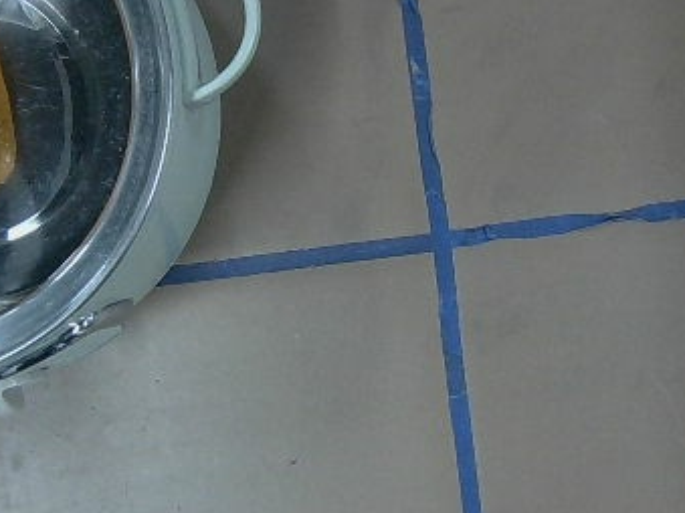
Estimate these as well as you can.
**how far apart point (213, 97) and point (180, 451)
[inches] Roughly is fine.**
8

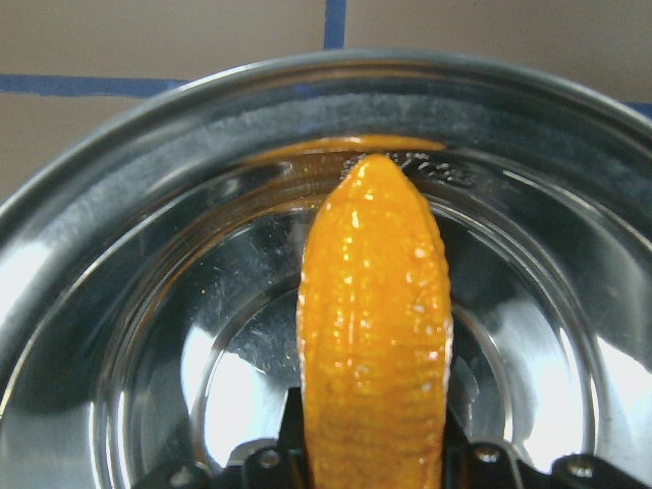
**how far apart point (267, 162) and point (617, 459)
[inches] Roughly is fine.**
7

